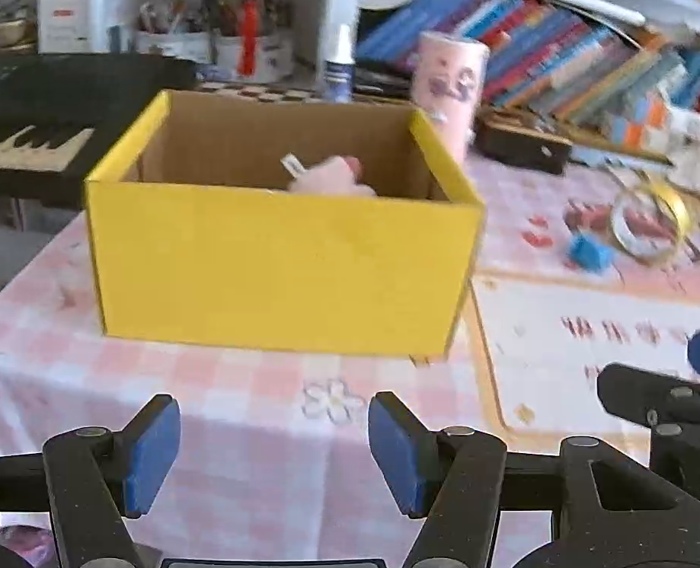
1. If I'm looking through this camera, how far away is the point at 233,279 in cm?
34.2 cm
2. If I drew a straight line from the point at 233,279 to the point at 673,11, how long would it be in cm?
95.6 cm
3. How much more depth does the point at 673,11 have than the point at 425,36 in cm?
17.1 cm
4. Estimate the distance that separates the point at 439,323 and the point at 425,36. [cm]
43.1 cm
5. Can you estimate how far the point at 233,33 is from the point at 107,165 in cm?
69.1 cm
